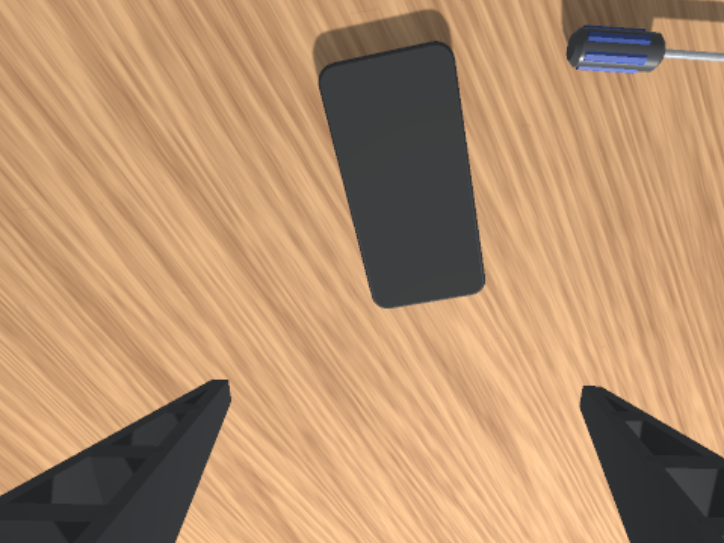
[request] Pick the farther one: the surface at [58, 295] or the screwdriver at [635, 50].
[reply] the surface at [58, 295]
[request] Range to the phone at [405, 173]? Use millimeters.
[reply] 276mm
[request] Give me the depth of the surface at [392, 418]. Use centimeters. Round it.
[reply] 37cm
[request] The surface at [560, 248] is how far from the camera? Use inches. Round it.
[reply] 12in
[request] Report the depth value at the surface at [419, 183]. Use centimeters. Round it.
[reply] 28cm
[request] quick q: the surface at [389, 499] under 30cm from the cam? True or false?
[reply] false
